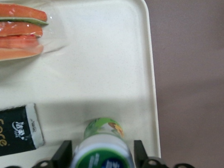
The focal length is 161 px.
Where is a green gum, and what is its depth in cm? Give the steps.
Position in the image: (102, 161)
Edges: (74, 154), (131, 154)
Size in pixels = 131 - 74 = 57 px
Physical size: about 4.7 cm
Depth = focal length * physical size / size in pixels = 161 * 4.7 / 57 = 13.3 cm
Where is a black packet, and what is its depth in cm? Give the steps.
Position in the image: (8, 131)
Edges: (3, 109), (12, 153)
Size in pixels = sqrt((12 - 3)^2 + (153 - 109)^2) = 45 px
Physical size: about 5.2 cm
Depth = focal length * physical size / size in pixels = 161 * 5.2 / 45 = 18.6 cm
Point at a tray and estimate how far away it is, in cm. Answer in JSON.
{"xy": [104, 69], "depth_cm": 20.3}
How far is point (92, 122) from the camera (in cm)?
20.0
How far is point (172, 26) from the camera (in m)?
0.202
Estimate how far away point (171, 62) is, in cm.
20.7
